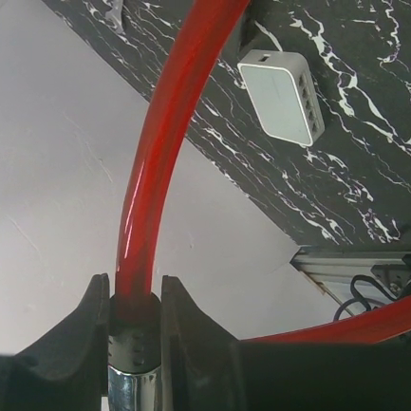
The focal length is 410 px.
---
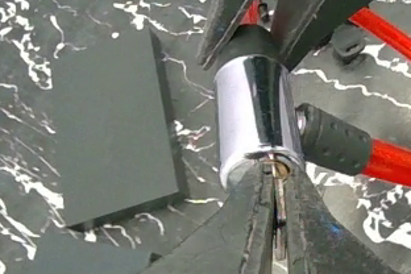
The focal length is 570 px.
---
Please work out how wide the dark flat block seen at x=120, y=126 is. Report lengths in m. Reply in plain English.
Approximately 0.106 meters.

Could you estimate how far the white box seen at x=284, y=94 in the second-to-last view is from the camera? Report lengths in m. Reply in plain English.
Estimated at 0.410 meters.

